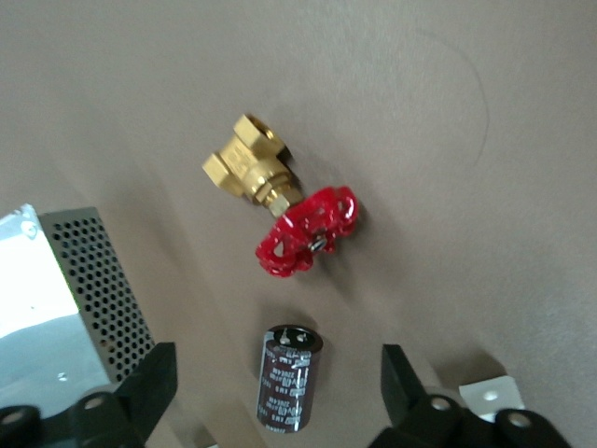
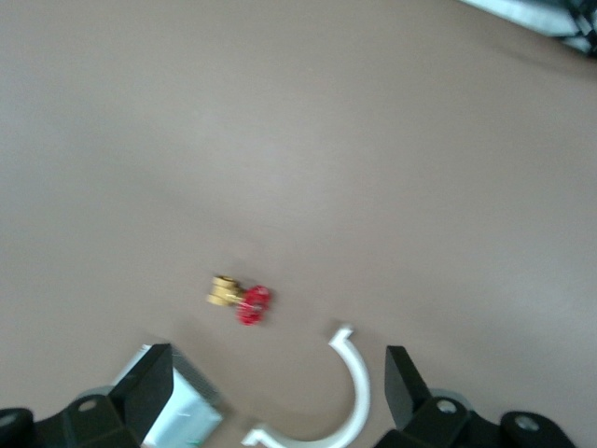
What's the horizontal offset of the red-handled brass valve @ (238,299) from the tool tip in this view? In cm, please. Left 7.0 centimeters
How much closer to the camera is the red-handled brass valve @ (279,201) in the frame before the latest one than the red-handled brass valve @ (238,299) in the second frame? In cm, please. 29.3 centimeters
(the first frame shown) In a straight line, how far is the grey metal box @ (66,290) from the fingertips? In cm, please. Around 12.1 centimeters
